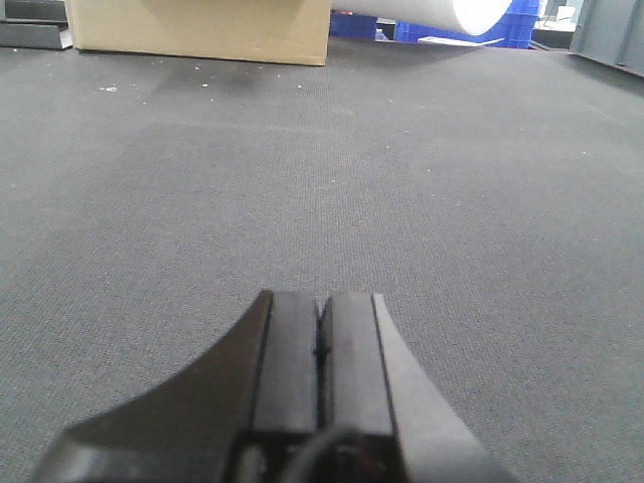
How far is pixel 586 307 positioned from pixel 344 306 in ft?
0.991

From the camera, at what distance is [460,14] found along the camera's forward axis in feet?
3.484

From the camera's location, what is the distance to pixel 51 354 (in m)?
0.270

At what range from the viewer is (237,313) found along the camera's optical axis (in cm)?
30.0

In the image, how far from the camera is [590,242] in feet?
1.393

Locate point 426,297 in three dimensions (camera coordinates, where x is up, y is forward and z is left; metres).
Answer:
(-0.053, 0.340, -0.079)

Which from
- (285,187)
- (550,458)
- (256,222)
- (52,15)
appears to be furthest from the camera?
(52,15)

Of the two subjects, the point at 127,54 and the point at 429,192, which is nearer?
the point at 429,192

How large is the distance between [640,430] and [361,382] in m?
0.246

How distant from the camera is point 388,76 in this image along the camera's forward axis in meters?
0.916

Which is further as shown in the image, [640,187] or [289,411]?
[640,187]

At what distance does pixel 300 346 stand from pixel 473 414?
7.83 inches

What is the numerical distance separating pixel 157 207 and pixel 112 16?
0.623 m

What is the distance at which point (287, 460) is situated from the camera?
0.073 metres

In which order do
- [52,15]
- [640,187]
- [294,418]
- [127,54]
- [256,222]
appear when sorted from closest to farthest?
[294,418] < [256,222] < [640,187] < [127,54] < [52,15]

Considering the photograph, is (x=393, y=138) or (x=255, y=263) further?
(x=393, y=138)

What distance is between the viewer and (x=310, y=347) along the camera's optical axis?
0.307 feet

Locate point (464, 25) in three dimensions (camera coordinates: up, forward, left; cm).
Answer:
(42.7, 110.0, -33.9)

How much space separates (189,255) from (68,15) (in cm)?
73.0

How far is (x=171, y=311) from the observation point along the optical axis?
30.7 cm

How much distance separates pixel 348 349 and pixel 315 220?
13.01 inches

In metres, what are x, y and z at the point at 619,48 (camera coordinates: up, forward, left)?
(0.375, 1.093, -0.676)

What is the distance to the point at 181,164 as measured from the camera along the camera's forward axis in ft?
1.661
